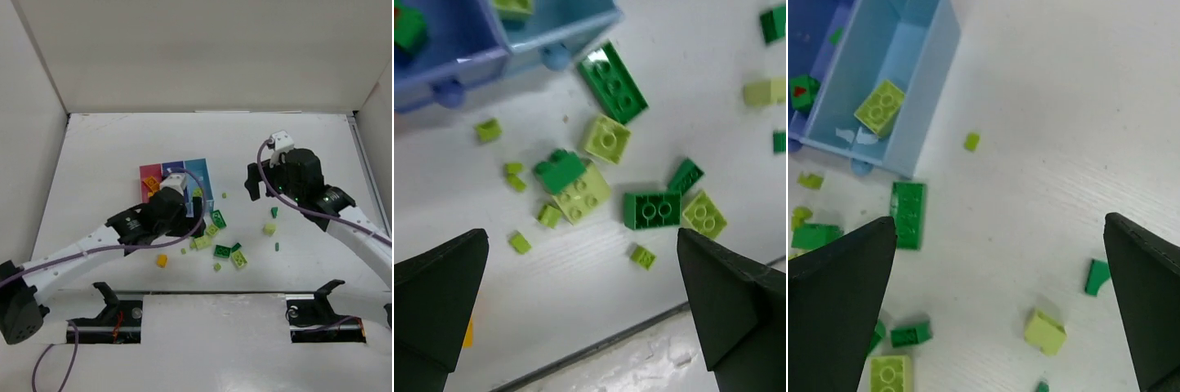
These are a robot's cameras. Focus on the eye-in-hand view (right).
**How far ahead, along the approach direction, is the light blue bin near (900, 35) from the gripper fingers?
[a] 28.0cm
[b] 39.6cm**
[a] 28.0cm

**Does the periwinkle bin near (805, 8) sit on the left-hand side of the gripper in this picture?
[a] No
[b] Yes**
[b] Yes

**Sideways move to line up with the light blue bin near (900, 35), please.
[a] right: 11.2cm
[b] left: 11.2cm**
[b] left: 11.2cm

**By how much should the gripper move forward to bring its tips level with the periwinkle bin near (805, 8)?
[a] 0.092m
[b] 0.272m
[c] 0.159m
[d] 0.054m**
[b] 0.272m

